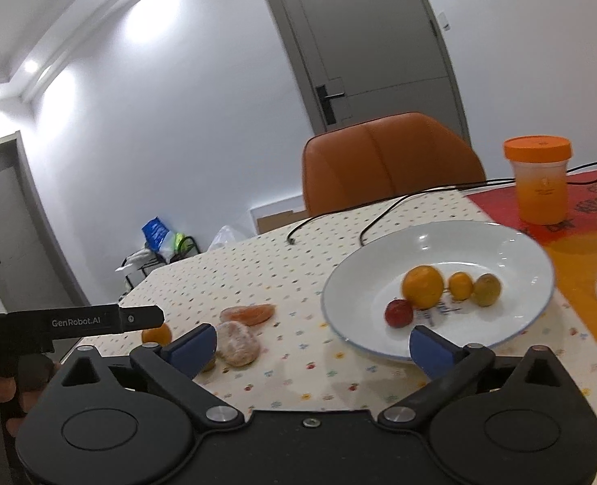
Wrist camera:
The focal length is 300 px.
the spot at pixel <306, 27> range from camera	1.4 meters
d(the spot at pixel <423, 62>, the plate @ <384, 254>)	1.6 meters
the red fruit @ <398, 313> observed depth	0.2 meters
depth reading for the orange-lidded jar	0.3 meters
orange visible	yes
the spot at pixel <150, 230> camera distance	1.9 meters
